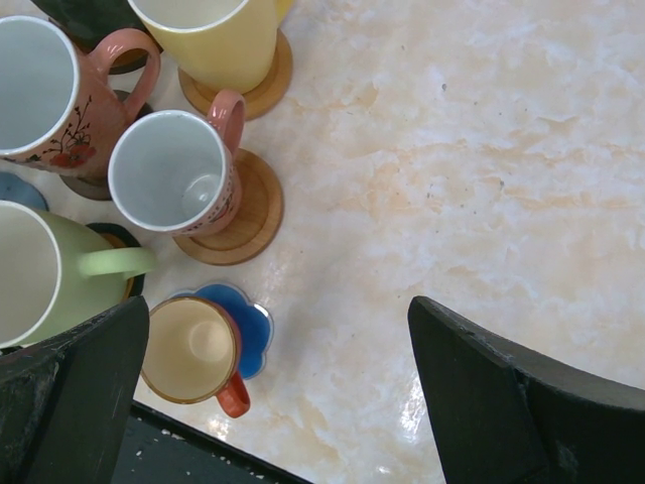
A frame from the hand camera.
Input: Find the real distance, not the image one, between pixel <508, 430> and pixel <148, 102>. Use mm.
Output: 342 mm.
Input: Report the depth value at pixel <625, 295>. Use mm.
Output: 312 mm.
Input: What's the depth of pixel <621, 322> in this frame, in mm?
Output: 310 mm.
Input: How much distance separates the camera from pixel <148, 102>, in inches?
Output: 13.4 in.
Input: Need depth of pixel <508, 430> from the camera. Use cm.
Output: 8.7 cm.
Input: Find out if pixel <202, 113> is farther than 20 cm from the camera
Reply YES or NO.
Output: YES.
